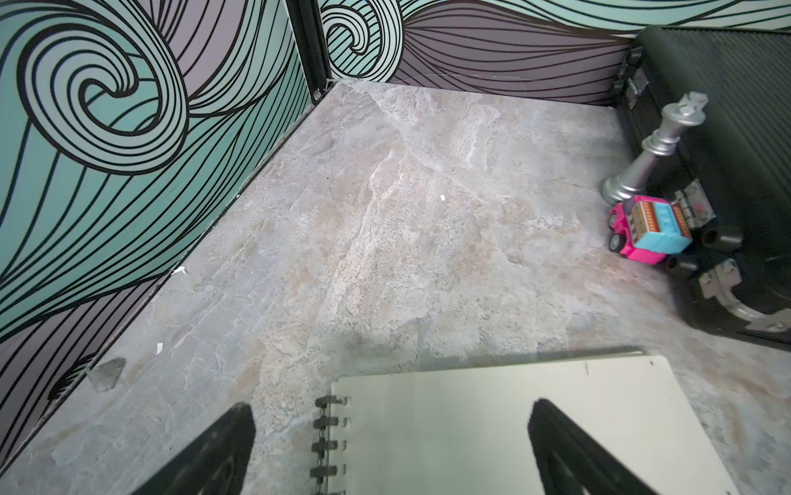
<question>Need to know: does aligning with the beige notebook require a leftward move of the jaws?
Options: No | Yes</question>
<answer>No</answer>
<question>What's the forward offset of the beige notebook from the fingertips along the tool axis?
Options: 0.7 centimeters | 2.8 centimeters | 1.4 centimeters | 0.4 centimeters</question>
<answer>2.8 centimeters</answer>
